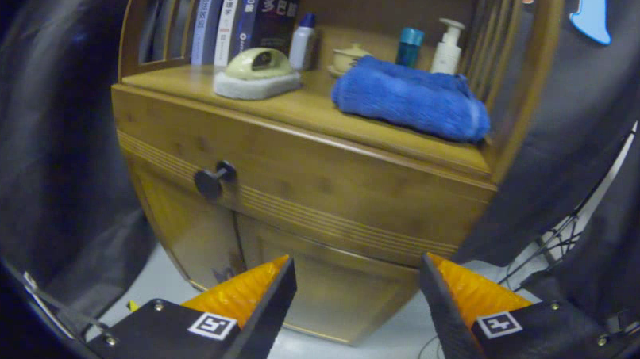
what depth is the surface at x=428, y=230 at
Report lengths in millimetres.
251 millimeters
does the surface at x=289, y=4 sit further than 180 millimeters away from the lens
yes
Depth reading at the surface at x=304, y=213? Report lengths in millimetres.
292 millimeters
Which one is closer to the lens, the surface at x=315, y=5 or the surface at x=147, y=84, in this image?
the surface at x=147, y=84
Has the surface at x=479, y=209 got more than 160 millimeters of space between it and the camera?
yes
